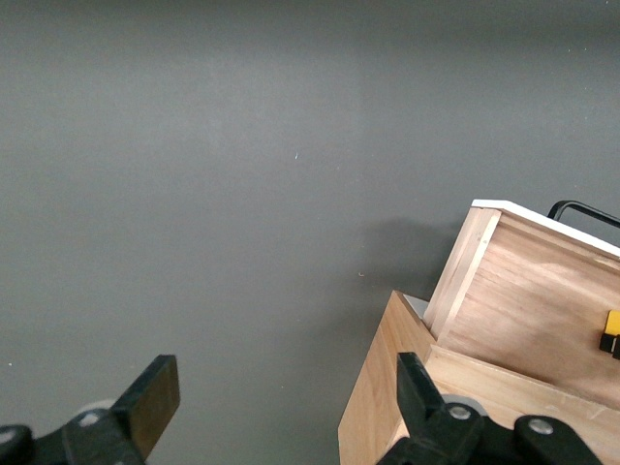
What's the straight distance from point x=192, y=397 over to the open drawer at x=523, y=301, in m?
0.519 m
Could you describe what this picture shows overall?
A light wooden drawer with a white front and a dark handle sits at the lower right, with a small yellow and black item inside it. Two black gripper fingers reach in from the bottom edge, and the rest of the view is a plain grey surface.
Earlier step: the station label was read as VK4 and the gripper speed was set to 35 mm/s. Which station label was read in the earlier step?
Station label VK4
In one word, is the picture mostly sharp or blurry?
Sharp
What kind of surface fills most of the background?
A plain grey surface
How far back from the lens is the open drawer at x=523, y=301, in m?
0.461 m
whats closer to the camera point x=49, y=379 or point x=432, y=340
point x=432, y=340
